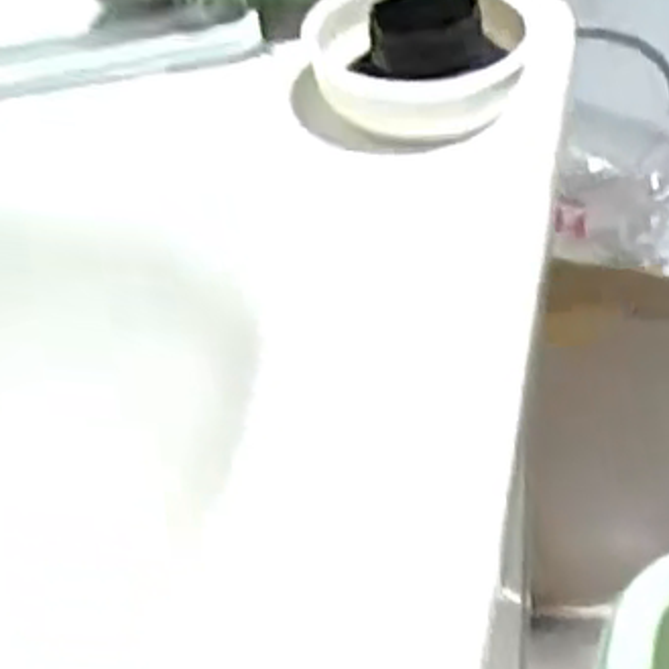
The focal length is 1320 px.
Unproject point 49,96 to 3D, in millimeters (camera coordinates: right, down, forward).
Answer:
(-88, -74, 423)

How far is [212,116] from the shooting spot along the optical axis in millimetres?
439

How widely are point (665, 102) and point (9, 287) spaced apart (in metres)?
0.56

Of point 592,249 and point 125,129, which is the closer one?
point 125,129

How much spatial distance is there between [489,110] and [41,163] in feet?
0.47

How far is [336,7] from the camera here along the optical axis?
0.42 metres

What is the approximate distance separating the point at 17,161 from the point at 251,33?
0.08 m

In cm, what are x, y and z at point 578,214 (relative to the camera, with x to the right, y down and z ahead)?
(14.2, -7.0, 76.3)

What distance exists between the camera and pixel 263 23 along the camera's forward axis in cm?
42.6

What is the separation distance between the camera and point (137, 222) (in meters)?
0.45

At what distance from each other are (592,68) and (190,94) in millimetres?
509

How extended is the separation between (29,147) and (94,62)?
34 millimetres

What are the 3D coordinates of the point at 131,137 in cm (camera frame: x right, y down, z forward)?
(-6.5, -6.4, 43.4)

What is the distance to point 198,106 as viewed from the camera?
0.44 metres

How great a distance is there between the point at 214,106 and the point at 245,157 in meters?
0.02

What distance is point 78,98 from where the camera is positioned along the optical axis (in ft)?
1.40

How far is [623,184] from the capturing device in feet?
2.55

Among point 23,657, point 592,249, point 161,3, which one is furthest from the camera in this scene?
point 592,249

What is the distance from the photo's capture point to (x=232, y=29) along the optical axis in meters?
0.42

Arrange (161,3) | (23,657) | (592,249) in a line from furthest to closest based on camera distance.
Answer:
(592,249) > (23,657) > (161,3)

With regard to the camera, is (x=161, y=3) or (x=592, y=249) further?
(x=592, y=249)

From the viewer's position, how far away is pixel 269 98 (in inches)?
17.35
